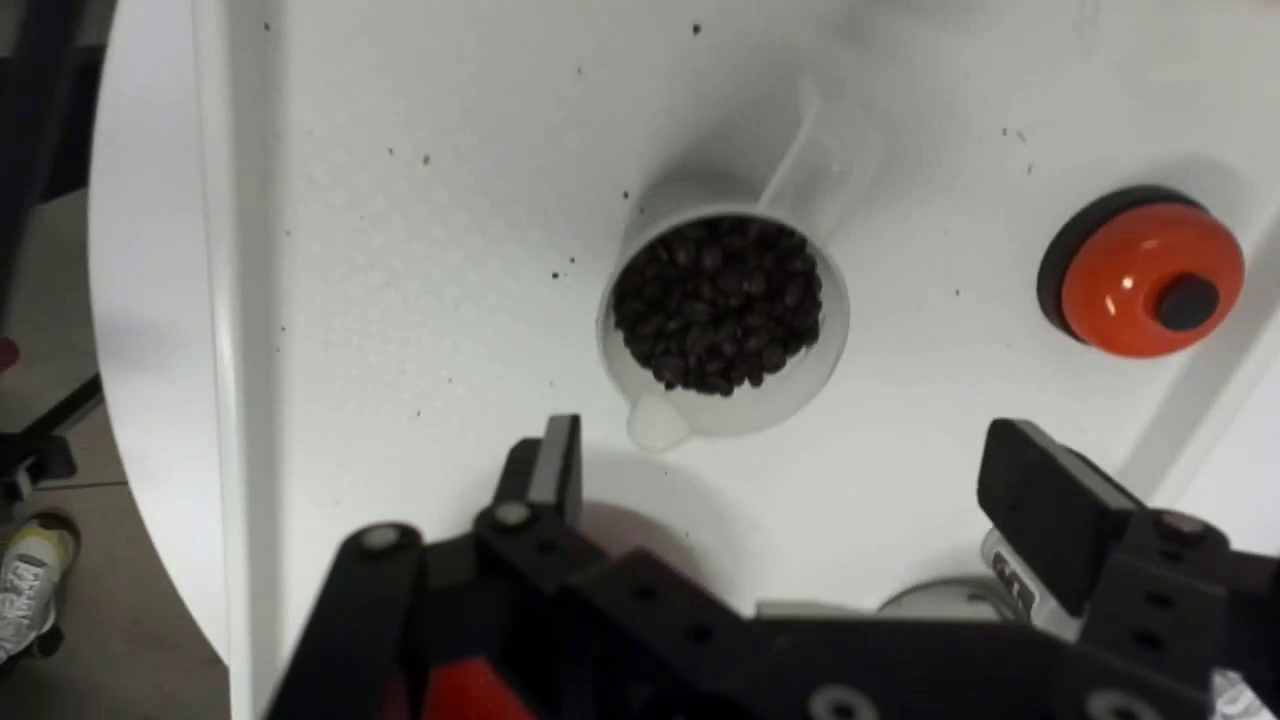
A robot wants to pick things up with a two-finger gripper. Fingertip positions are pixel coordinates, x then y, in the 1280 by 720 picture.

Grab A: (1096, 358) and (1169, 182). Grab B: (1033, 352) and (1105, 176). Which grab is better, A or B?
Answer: A

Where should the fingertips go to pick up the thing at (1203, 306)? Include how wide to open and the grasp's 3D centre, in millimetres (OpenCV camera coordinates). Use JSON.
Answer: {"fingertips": [[1061, 354], [1218, 182]], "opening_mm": 88, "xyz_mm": [208, -38, 311]}

